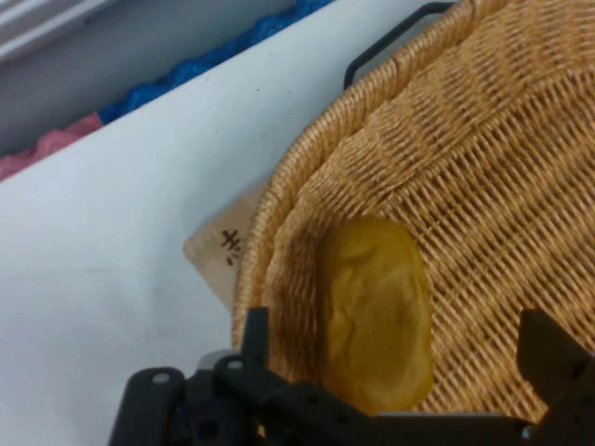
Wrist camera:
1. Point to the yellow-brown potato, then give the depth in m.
column 376, row 312, 0.24 meters
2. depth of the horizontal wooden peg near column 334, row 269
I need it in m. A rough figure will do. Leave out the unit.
not in frame
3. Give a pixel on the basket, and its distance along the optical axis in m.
column 501, row 139, 0.31 meters
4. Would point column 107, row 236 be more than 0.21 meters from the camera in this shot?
yes
